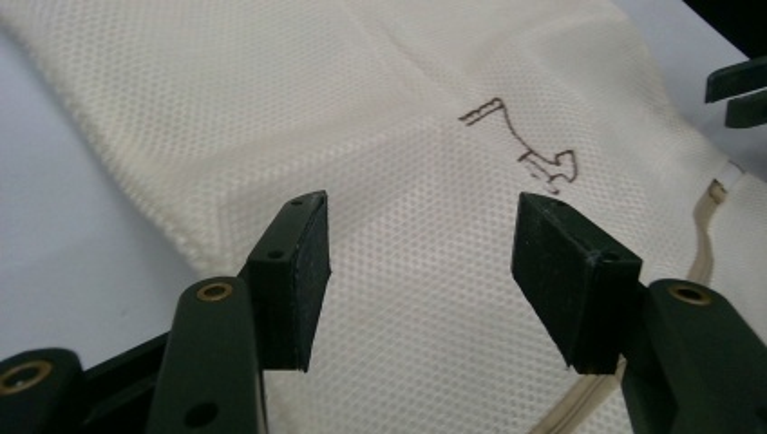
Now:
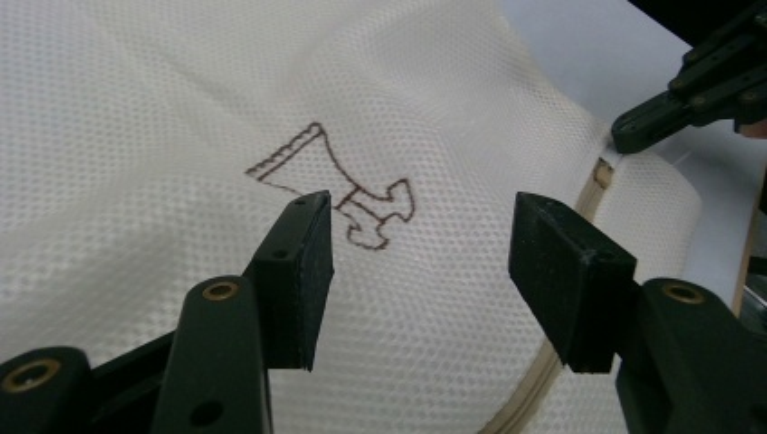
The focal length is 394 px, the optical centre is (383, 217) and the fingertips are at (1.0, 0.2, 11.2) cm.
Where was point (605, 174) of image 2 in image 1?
[719, 193]
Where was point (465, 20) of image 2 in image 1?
[612, 43]
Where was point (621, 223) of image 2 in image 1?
[732, 234]
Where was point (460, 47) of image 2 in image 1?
[604, 65]
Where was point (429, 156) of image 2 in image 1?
[592, 136]
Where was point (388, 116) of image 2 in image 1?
[557, 101]
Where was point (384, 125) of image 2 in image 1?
[554, 108]
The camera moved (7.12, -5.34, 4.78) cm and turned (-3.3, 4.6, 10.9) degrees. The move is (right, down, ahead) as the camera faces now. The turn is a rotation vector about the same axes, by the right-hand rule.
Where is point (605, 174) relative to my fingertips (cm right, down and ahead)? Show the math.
Same point in image 1: (719, 193)
Lens distortion: small
Corrected for the turn = (719, 193) rotated by (3.3, -4.6, -10.9) degrees = (659, 115)
Shift in y = 115 - 174 = -59 px
Pixels from centre = 115 - 217 = -102 px
Depth = (focal length * move down - pixels from centre * move ahead) / shift = (394 * (-5.34) - (-102) * 4.78) / (-59) = (-2103.96 - (-487.56)) / (-59) = -1616.4 / (-59) = 27.4 cm
Right of the camera = (x - centre x) * depth / focal length = (605 - 383) * 27.4 / 394 = 15.4 cm
Down from the camera = (y - centre y) * depth / focal length = (174 - 217) * 27.4 / 394 = -3.0 cm
Offset = (right, down, depth) - fingertips = (15.4, -3.0, 27.4) - (1.0, 0.2, 11.2) = (14.4, -3.2, 16.2) cm
Between the fingers? no
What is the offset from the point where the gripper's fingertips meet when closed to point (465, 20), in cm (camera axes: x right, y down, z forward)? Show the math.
Same point in image 1: (612, 43)
Lens distortion: small
Corrected for the turn = (612, 43) rotated by (3.3, -4.6, -10.9) degrees = (540, -15)
Shift in x = 540 - 465 = 75 px
Pixels from centre = 540 - 383 = 157 px
Depth = (focal length * move right - pixels from centre * move ahead) / shift = (394 * 7.12 - 157 * 4.78) / 75 = (2805.28 - 750.46) / 75 = 2054.82 / 75 = 27.4 cm
Right of the camera = (x - centre x) * depth / focal length = (465 - 383) * 27.4 / 394 = 5.7 cm
Down from the camera = (y - centre y) * depth / focal length = (20 - 217) * 27.4 / 394 = -13.7 cm
Offset = (right, down, depth) - fingertips = (5.7, -13.7, 27.4) - (1.0, 0.2, 11.2) = (4.7, -13.9, 16.2) cm
Between the fingers? no
